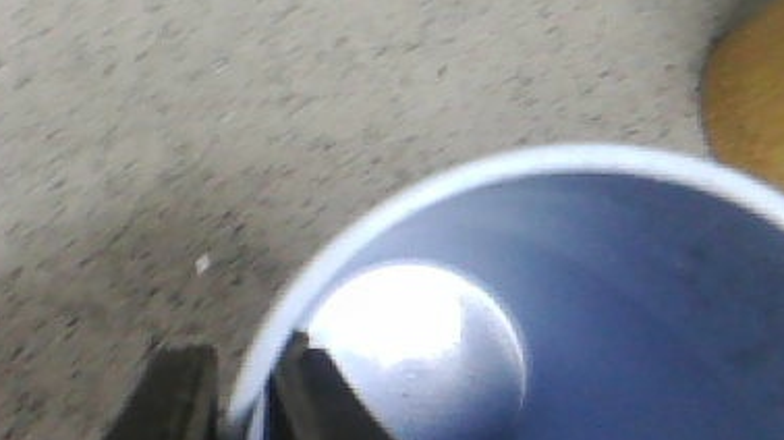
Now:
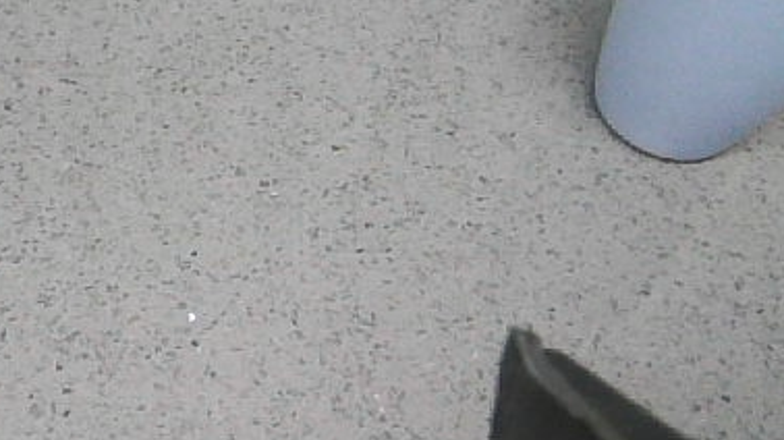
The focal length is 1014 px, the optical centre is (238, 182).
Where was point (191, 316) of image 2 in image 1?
out of view
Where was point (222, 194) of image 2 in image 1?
out of view
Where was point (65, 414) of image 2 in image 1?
out of view
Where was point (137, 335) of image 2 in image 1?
out of view
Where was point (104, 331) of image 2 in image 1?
out of view
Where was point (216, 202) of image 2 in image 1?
out of view
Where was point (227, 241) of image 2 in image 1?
out of view
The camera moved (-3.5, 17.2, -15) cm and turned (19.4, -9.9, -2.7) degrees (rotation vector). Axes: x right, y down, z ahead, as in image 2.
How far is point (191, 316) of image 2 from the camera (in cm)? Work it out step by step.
Same point in image 1: out of view, so can't triangulate
Depth ≈ 31.7 cm
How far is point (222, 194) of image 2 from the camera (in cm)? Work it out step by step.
Same point in image 1: out of view, so can't triangulate
Depth ≈ 34.6 cm
